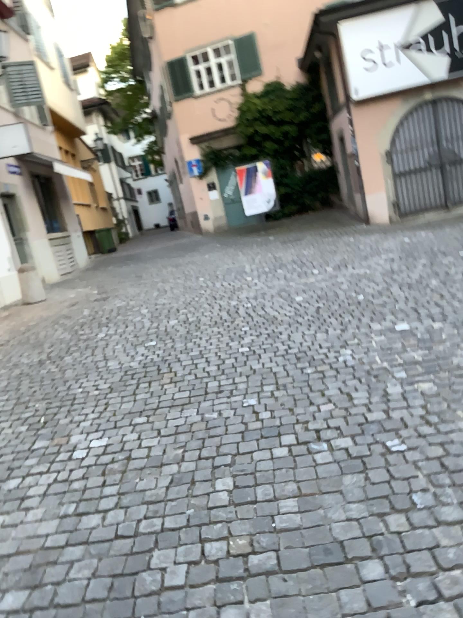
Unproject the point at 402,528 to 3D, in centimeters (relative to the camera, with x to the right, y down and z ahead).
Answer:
(65, 86, 197)

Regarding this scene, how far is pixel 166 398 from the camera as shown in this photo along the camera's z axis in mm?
3686

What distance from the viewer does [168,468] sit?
2.71 meters

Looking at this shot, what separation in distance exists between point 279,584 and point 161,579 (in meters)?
0.45

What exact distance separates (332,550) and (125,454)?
1.42m

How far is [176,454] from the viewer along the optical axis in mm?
2855

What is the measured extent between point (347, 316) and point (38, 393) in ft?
9.18

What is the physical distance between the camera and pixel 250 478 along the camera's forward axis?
8.16 feet

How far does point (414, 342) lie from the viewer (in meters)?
3.89

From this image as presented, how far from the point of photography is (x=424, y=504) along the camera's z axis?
2.08 meters

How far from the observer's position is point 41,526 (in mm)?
2406

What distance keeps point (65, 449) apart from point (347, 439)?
169cm

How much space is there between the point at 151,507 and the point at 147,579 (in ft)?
1.51

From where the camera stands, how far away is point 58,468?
293cm

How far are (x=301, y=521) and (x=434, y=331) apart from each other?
97.3 inches

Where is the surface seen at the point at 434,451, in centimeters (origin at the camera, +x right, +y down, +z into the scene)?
(95, 69, 241)

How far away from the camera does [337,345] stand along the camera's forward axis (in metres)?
4.14

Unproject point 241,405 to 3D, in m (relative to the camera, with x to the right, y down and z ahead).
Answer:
(0.07, 0.67, 3.35)
